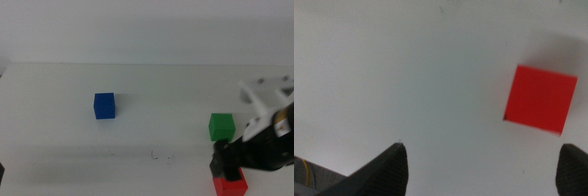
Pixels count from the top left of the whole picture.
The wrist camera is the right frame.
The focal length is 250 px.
1. How far must I push the gripper forward so the fingertips line up with the red cube at x=540, y=99, in millimeters?
about 86 mm
2. how much sideways and how much vertical for the gripper to target the red cube at x=540, y=99
(in millimeters)
right: 51 mm / up: 1 mm
